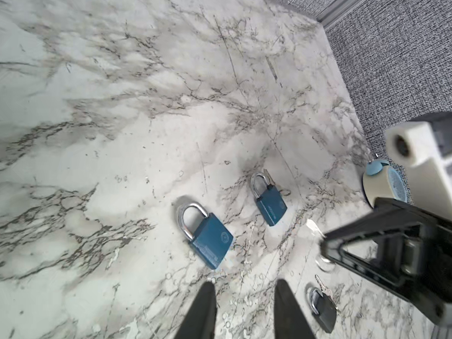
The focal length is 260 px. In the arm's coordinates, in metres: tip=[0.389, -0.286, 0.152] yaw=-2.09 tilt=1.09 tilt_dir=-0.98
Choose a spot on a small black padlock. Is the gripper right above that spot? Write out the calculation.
Small black padlock: pixel (323, 307)
Going straight down, the gripper lands at: (112, 290)
Offset right in the picture ≈ 0.252 m
Offset up in the picture ≈ -0.022 m
Picture right, in the arm's axes = (cos(yaw), sin(yaw)) = (cos(-2.09), sin(-2.09)) = (-0.496, -0.868)
Picture up, in the arm's axes = (-sin(yaw), cos(yaw)) = (0.868, -0.496)
Move = offset right × picture right + offset up × picture up = 0.252 × (-0.496, -0.868) + (-0.022) × (0.868, -0.496) = (-0.144, -0.208) m
Target = tip + move = (0.389, -0.286) + (-0.144, -0.208) = (0.245, -0.494) m
Length of the move = √((-0.144)² + (-0.208)²) = 0.253 m
Lined up (within 0.02 m)? 0.253 ≥ 0.02, so no
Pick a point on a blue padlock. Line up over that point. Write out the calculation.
Blue padlock: pixel (210, 240)
Going straight down, the gripper lands at: (112, 290)
Offset right in the picture ≈ 0.077 m
Offset up in the picture ≈ 0.038 m
Picture right, in the arm's axes = (cos(yaw), sin(yaw)) = (cos(-2.09), sin(-2.09)) = (-0.496, -0.868)
Picture up, in the arm's axes = (-sin(yaw), cos(yaw)) = (0.868, -0.496)
Move = offset right × picture right + offset up × picture up = 0.077 × (-0.496, -0.868) + 0.038 × (0.868, -0.496) = (-0.005, -0.086) m
Target = tip + move = (0.389, -0.286) + (-0.005, -0.086) = (0.384, -0.372) m
Length of the move = √((-0.005)² + (-0.086)²) = 0.086 m
Lined up already (within 0.02 m)? 0.086 ≥ 0.02, so no
